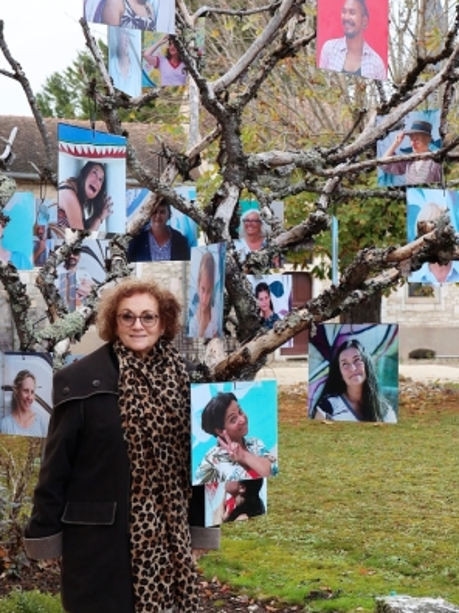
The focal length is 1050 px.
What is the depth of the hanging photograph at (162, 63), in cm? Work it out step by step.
Opposite edges: (154, 45), (183, 85)
Physical size ≈ 25.5 cm
Size in the image = √((183 − 154)² + (85 − 45)²) = 49 px
Distance from the camera = focal length × physical size ÷ size in the image = 1050 × 25.5 ÷ 49 = 546.4 cm
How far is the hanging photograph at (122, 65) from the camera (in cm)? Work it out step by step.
Opposite edges: (125, 28), (125, 93)
Physical size ≈ 28.1 cm
Size in the image = 93 − 28 = 65 px
Distance from the camera = focal length × physical size ÷ size in the image = 1050 × 28.1 ÷ 65 = 453.9 cm
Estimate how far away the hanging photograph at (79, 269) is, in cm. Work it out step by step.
Opposite edges: (108, 245), (60, 295)
Physical size ≈ 32.9 cm
Size in the image = √((108 − 60)² + (295 − 245)²) = 69 px
Distance from the camera = focal length × physical size ÷ size in the image = 1050 × 32.9 ÷ 69 = 500.7 cm
